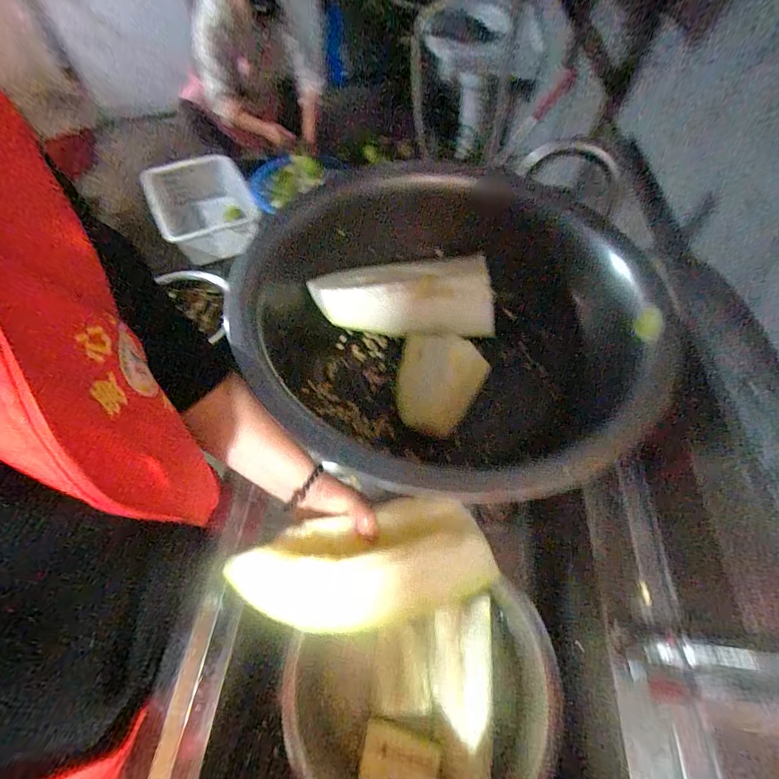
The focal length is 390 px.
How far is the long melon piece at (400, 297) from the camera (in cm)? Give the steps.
Edges: (315, 304), (493, 292)
True size ≈ 27.1 cm
Size in the image = √((493 - 315)² + (304 - 292)²) = 178 px
Depth = focal length × true size / size in the image = 390 × 27.1 / 178 = 59.4 cm
